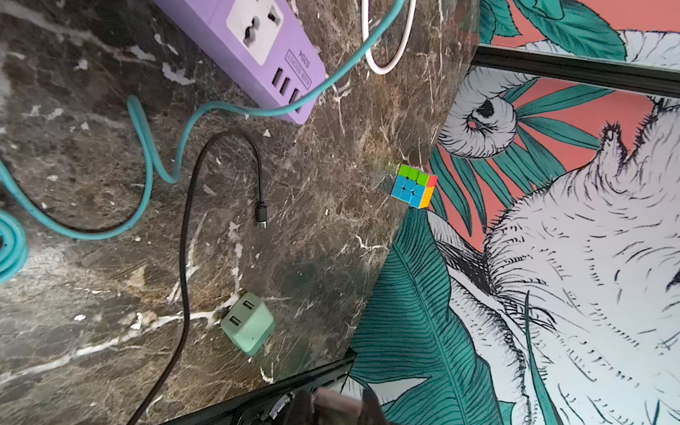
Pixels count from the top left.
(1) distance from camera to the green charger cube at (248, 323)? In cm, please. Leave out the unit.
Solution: 28.7
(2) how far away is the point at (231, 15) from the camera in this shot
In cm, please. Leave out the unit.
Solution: 17.2
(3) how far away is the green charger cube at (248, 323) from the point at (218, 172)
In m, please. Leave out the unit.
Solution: 0.134
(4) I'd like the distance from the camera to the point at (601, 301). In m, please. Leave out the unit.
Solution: 0.577
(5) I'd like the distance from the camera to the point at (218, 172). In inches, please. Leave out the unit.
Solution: 9.2
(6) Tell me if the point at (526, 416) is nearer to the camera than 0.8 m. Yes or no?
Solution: yes
